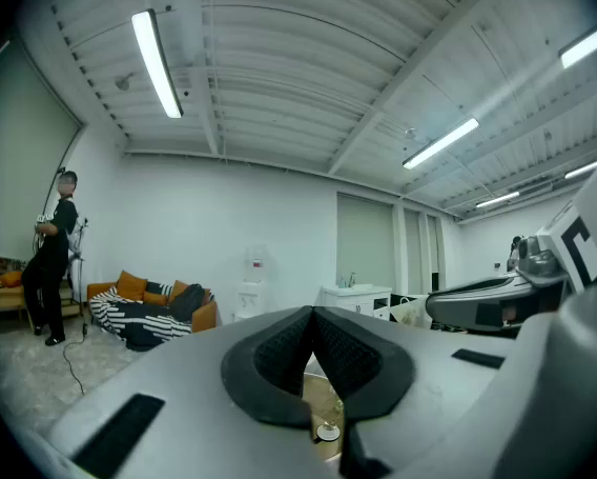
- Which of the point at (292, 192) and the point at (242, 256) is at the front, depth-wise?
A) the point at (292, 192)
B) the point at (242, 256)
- B
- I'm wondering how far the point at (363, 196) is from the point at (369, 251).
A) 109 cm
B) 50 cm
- A
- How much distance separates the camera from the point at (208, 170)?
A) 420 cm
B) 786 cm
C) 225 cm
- C
